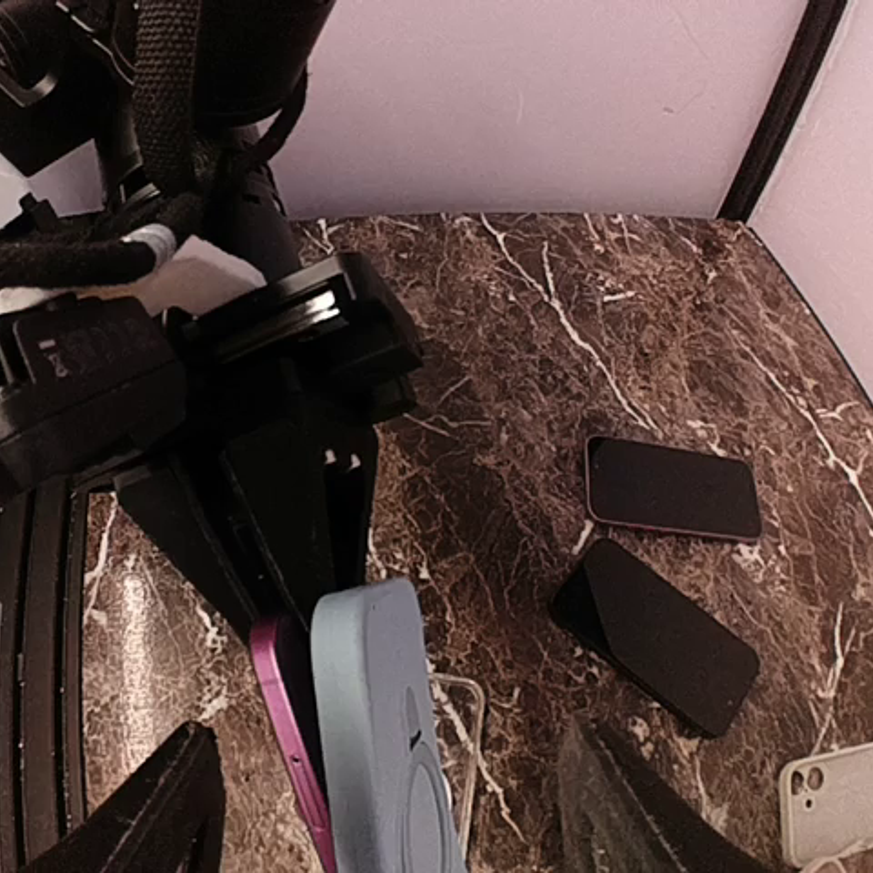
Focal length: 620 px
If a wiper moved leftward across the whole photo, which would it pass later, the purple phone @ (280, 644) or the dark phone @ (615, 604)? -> the purple phone
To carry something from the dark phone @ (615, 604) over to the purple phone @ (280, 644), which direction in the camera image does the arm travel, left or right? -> left
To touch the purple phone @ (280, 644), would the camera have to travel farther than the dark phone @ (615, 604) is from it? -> no
